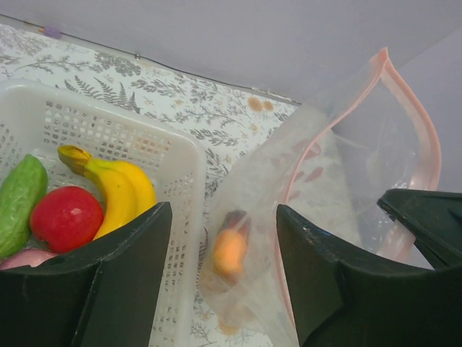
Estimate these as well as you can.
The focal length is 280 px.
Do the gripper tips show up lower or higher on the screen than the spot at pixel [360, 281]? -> higher
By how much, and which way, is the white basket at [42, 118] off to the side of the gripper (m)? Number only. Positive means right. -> -0.232
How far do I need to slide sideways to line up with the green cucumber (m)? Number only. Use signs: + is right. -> -0.238
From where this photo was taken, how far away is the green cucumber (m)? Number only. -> 0.333
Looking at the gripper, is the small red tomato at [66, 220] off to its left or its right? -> left
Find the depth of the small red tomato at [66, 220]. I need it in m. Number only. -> 0.316
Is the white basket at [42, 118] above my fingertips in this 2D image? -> yes
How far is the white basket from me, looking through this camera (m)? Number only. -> 0.355
